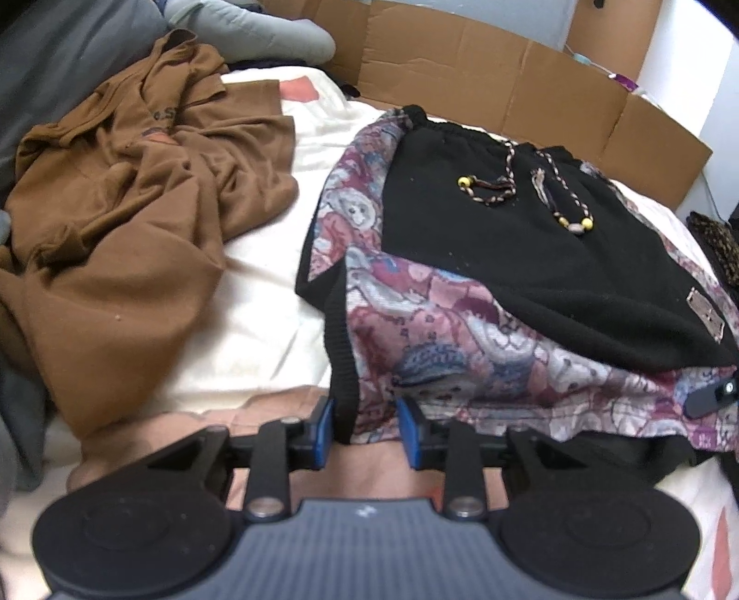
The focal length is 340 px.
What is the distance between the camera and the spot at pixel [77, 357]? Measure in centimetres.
10.4

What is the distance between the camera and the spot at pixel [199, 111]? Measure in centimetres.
28.3

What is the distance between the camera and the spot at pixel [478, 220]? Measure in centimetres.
26.8

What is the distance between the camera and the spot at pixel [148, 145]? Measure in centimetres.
20.0

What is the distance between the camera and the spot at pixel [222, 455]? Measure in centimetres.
7.9

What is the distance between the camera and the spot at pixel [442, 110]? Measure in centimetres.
54.1

